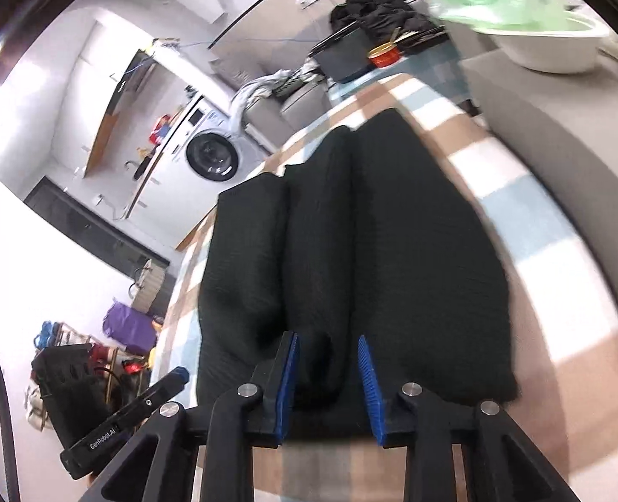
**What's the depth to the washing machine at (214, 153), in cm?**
Close to 194.2cm.

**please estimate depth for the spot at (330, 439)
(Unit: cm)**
13.3cm from the camera.

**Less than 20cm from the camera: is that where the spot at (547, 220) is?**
yes

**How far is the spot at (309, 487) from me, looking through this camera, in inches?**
Maybe 4.6in.

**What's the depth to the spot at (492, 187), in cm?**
Depth: 15.2cm.

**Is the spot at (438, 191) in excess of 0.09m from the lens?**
yes

